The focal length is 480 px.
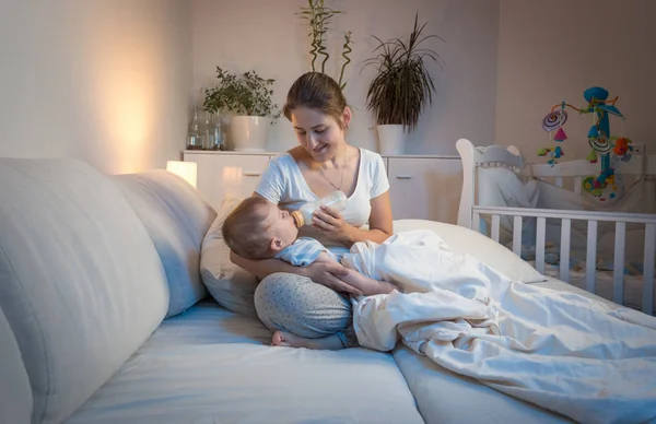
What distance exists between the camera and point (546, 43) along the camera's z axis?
114 inches

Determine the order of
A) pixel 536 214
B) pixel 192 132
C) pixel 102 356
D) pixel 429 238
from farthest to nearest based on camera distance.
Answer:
pixel 192 132
pixel 536 214
pixel 429 238
pixel 102 356

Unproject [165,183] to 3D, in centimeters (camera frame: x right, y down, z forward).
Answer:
(-59, -10, 173)

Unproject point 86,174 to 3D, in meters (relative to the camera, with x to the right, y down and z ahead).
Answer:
(-0.58, -0.09, 1.16)

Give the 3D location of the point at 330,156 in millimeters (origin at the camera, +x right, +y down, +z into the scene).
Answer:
(9, -183, 1586)

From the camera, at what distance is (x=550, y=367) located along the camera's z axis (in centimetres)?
87

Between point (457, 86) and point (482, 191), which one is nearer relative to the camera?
point (482, 191)

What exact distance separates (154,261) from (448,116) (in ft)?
8.64

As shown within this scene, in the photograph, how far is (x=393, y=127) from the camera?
3121 millimetres

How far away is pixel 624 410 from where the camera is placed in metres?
0.74

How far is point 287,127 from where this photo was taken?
3402mm

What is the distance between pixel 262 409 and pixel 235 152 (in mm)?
2381

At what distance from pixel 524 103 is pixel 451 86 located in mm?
522

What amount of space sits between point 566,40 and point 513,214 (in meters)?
1.22

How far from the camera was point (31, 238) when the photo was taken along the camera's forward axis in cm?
79

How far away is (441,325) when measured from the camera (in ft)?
3.51

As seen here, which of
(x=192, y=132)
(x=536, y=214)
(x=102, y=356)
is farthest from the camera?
(x=192, y=132)

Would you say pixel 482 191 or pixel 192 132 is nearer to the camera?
pixel 482 191

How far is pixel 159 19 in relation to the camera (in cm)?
267

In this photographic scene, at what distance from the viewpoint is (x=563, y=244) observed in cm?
203

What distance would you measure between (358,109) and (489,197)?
4.26 ft

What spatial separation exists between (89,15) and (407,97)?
1.91 metres

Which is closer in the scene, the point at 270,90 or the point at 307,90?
the point at 307,90
